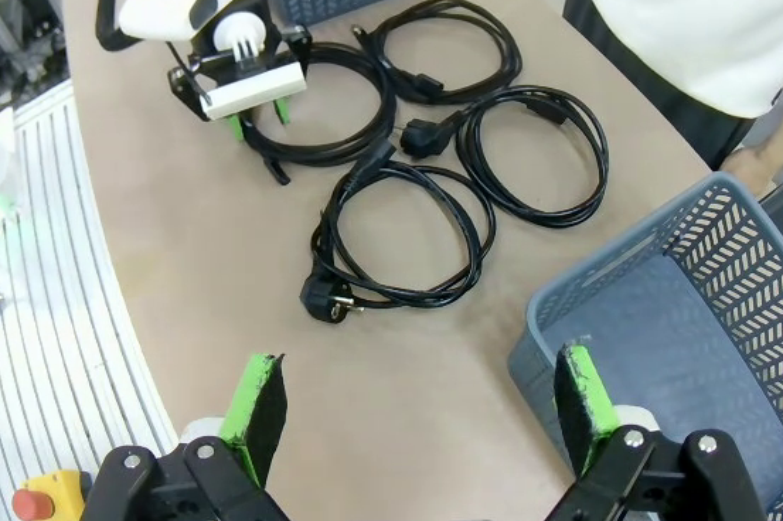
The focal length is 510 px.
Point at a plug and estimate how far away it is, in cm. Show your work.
Location: (326, 298)
Opposite edges: (304, 285), (348, 311)
Size in the image = sqrt((348 - 304)^2 + (311 - 285)^2) = 51 px
Actual size: about 4.2 cm
Distance from the camera = focal length * actual size / size in the image = 510 * 4.2 / 51 = 42.0 cm
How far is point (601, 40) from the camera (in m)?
0.632
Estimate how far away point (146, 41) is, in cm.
58.5
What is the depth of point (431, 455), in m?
0.375
